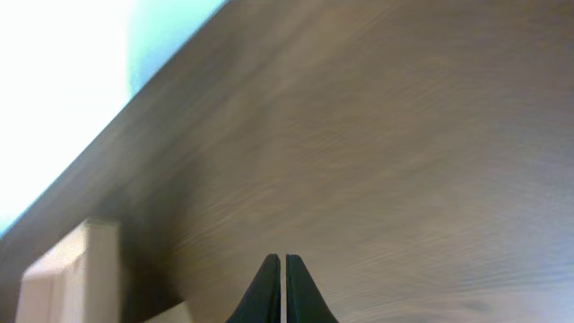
* **camera-to-surface at x=239, y=168 distance (centimetres):** 35.9
* **the surface at x=163, y=228 camera distance (centimetres):** 42.4
* **camera depth of the surface at x=550, y=52 (centimetres):** 22.2
* **measured depth of the surface at x=52, y=292 (centimetres):** 43.2
* **estimated depth of the surface at x=509, y=140 (centimetres):** 23.4
